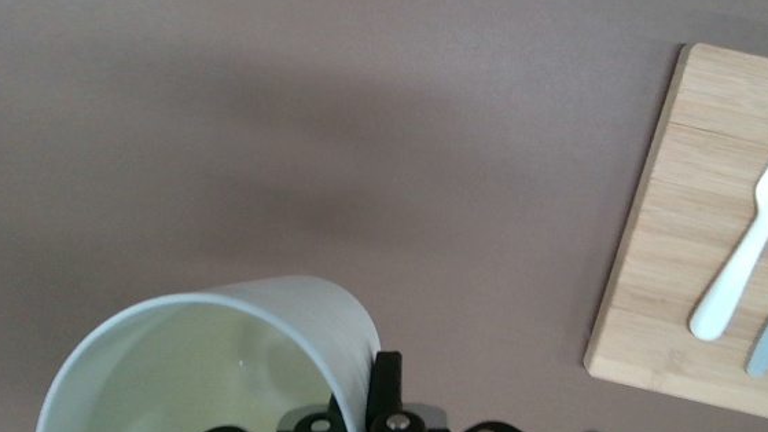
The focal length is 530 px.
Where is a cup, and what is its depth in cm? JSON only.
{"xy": [177, 366], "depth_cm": 16.9}
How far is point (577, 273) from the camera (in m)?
0.376
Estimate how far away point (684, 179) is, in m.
0.346
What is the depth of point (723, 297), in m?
0.356
